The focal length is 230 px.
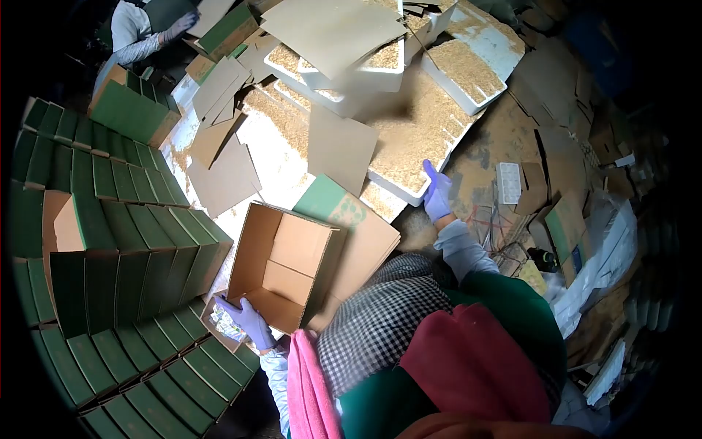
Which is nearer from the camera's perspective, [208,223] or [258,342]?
[258,342]

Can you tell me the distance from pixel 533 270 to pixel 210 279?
159.1cm

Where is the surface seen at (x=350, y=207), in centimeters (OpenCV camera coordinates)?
(-0.5, -1.5, 60.5)

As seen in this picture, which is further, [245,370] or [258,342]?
[245,370]

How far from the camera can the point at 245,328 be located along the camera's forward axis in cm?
38.9

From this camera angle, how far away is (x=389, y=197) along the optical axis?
65.8 cm

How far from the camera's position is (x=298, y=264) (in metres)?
0.604

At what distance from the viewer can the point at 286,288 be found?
0.599m

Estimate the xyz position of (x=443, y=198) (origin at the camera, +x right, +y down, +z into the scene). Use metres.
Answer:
(0.208, -0.034, 0.483)

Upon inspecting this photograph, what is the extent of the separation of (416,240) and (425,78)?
39.81 inches

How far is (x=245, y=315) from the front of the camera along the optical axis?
1.298ft

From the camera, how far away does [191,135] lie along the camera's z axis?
73.1cm

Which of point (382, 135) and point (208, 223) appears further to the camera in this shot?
point (208, 223)

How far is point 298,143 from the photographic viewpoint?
2.234ft

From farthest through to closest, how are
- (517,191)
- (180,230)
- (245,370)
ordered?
1. (517,191)
2. (245,370)
3. (180,230)

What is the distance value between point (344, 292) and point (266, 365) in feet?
0.974

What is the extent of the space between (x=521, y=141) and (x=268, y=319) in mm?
2059

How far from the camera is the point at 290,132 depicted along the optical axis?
0.676 metres

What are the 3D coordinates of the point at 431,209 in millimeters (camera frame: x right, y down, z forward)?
(179, -9, 489)

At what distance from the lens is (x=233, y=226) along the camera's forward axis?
2.262 feet

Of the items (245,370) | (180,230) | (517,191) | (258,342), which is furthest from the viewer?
(517,191)

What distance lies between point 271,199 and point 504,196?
4.919ft

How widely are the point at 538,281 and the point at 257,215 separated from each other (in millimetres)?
1542
